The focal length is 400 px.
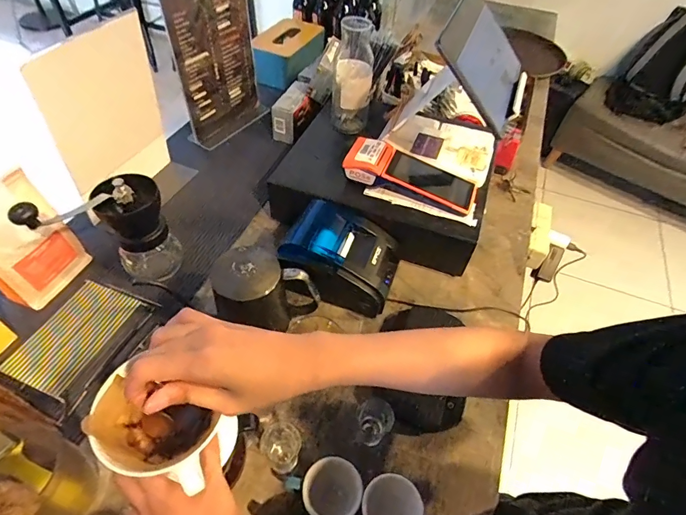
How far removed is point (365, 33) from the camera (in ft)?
2.091

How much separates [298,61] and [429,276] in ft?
2.454

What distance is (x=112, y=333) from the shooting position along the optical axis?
562 millimetres

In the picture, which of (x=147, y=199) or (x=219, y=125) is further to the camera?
(x=219, y=125)

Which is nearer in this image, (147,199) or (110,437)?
(110,437)

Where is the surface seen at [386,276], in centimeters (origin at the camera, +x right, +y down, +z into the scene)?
(7.1, 3.0, 64.4)

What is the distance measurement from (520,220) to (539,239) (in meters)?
0.049

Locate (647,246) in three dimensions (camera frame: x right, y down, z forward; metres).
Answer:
(1.339, -0.050, 1.762)

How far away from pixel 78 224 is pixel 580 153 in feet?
6.907

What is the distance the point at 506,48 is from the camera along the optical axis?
2.258ft

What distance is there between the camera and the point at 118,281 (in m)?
0.693

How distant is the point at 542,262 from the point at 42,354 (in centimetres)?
82.2

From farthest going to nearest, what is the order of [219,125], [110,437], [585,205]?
[585,205] → [219,125] → [110,437]

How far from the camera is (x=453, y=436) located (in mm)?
526

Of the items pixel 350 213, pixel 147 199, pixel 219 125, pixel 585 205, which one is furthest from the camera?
pixel 585 205

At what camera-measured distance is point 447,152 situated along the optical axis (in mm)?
707

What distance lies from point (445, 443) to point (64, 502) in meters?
0.441

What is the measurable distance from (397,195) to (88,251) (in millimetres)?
521

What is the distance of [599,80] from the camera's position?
1.966 m

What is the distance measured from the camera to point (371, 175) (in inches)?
25.00

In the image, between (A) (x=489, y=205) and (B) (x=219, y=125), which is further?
(B) (x=219, y=125)

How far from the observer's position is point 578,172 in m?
1.984

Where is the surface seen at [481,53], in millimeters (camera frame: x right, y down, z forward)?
(259, -382, 752)
